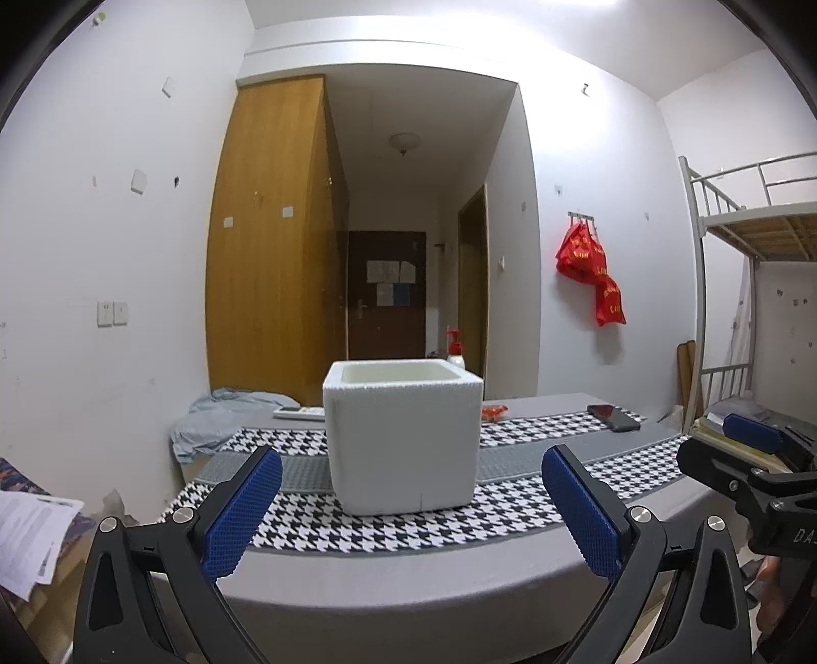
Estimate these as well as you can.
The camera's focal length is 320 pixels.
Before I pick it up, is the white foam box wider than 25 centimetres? no
